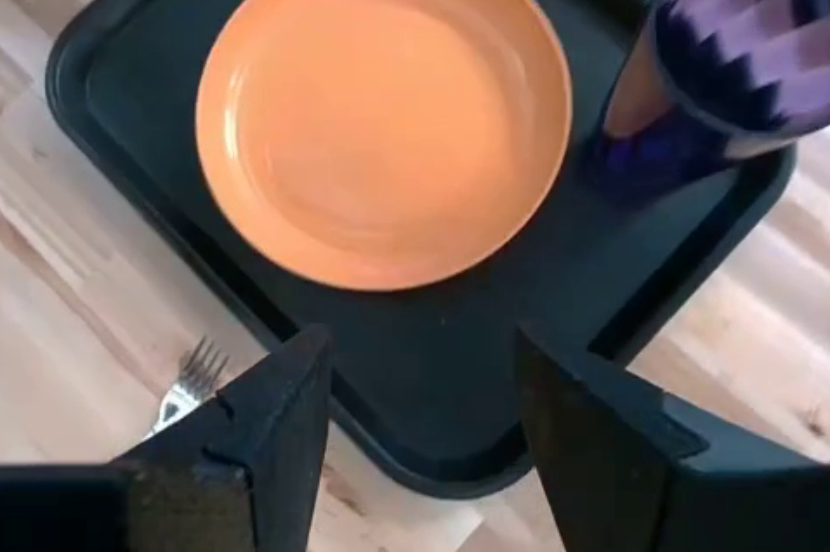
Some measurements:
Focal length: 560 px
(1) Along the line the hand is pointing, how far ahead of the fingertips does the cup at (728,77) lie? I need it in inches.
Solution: 8.3 in
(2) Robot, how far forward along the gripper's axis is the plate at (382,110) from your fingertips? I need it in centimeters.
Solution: 31.8 cm
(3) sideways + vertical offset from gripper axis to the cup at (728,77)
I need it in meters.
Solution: right by 0.174 m; up by 0.038 m
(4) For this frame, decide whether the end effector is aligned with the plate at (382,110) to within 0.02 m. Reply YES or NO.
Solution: YES
